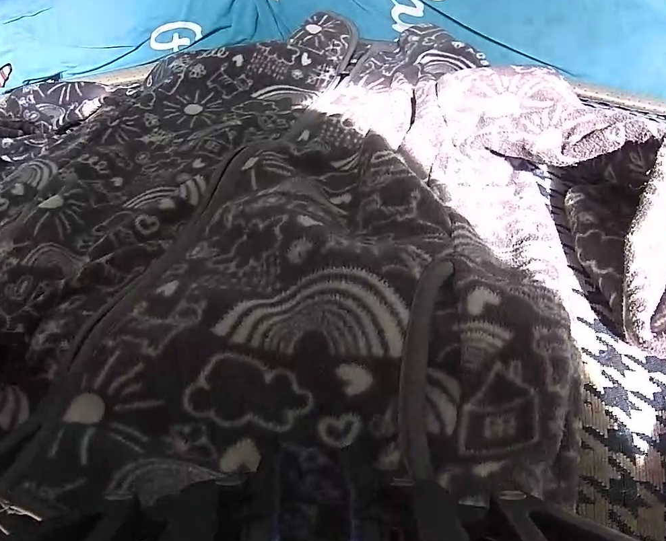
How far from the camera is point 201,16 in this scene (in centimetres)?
55.2

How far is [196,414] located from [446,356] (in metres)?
0.090

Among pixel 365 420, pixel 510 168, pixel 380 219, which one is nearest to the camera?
pixel 365 420

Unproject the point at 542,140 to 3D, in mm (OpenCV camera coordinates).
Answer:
(123, -80, 274)

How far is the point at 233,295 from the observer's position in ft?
0.646

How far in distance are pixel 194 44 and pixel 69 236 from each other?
0.400 m

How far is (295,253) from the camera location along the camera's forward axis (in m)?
0.205

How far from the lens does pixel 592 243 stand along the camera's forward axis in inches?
9.68

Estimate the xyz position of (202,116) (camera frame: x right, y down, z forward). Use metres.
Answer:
(-0.112, -0.138, 0.418)

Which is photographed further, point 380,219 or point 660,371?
point 380,219

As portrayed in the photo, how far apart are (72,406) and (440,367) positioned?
0.462 feet

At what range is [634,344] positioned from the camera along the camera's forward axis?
0.631ft

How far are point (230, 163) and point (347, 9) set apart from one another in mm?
334

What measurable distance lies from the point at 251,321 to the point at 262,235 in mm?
58

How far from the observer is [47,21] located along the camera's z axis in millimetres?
585

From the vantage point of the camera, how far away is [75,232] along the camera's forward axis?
10.73 inches

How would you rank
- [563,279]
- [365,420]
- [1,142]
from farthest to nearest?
[1,142]
[563,279]
[365,420]

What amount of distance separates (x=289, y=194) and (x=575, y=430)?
17.8 centimetres

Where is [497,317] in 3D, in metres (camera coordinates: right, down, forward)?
(0.059, 0.016, 0.172)

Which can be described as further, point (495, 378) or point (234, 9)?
point (234, 9)

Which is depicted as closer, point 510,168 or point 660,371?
point 660,371

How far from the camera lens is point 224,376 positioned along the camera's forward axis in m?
0.175

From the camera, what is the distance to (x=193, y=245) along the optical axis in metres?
0.259
